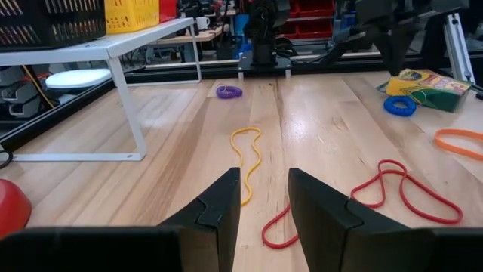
Q: What's the along-axis gap between the gripper tips and the yellow bin @ (131, 14) (cm)? Round it.
A: 27 cm
Q: How far should the hand move laterally to line up with the black bin @ (42, 23) (cm)? Round it.
A: 20 cm to the left
Q: Could you tell me the side and height adjustment to line the gripper up with the yellow bin @ (131, 14) (cm)? Round it.
A: 16 cm to the left and 10 cm up
Q: right of the claw: the yellow-and-green crayon box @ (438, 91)?
A: yes
Q: How far in front of the tool tip does the black bin @ (42, 23) sit along the gripper's axis, ignoring sideways offset (cm)? Round it.
A: 15 cm
Q: how much further forward from the jaw tips to the yellow-and-green crayon box
Answer in cm. Round it.
A: 27 cm
